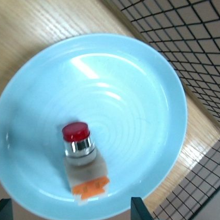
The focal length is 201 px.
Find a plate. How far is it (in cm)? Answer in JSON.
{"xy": [140, 103], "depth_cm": 19.9}
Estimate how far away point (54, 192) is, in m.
0.208
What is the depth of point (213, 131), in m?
0.247
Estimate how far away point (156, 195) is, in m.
0.263
